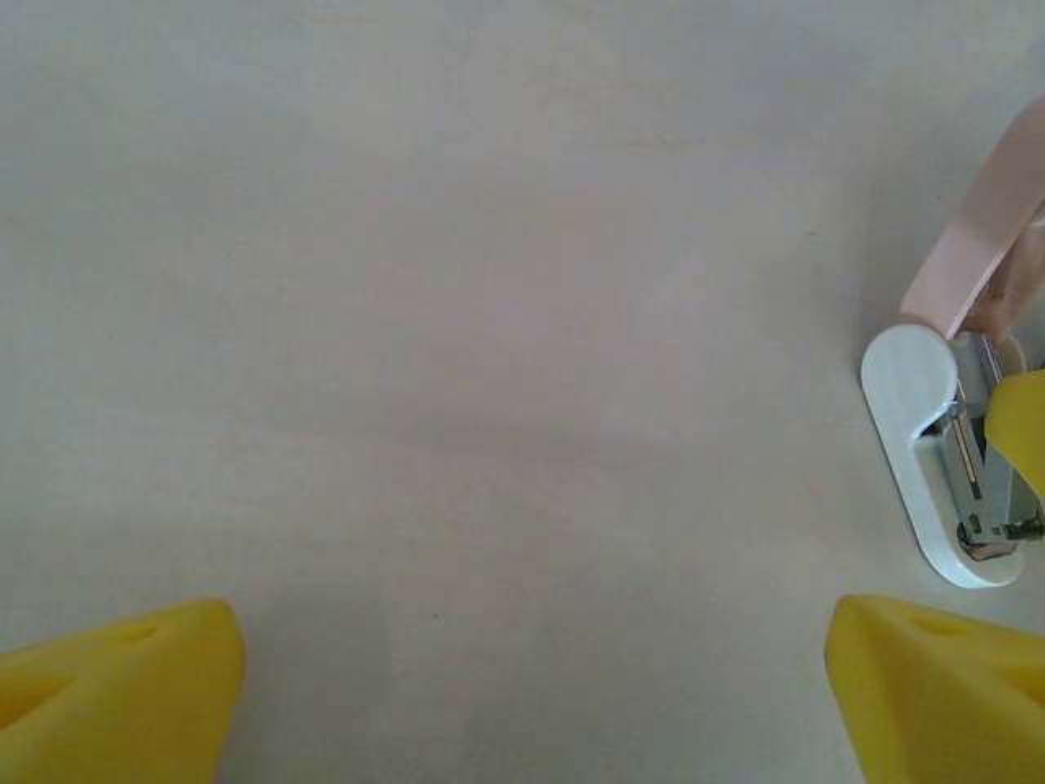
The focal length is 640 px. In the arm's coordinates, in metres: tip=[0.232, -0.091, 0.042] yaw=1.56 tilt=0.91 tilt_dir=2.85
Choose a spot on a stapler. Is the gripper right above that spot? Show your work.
Stapler: at (952, 384)
Spot straight below the gripper: (479, 638)
Gap right in the image ≈ 0.107 m
Gap up in the image ≈ 0.056 m
Image right, in the arm's axes = (cos(yaw), sin(yaw)) = (cos(1.56), sin(1.56)) = (0.011, 1.000)
Image up, in the arm's axes = (-sin(yaw), cos(yaw)) = (-1.000, 0.011)
Move = gap right × image right + gap up × image up = 0.107 × (0.011, 1.000) + 0.056 × (-1.000, 0.011) = (-0.055, 0.108) m
New position = tip + move = (0.232, -0.091) + (-0.055, 0.108) = (0.177, 0.017) m
Distance to move = √((-0.055)² + 0.108²) = 0.121 m
Lined up (within 0.02 m)? 0.121 ≥ 0.02, so no
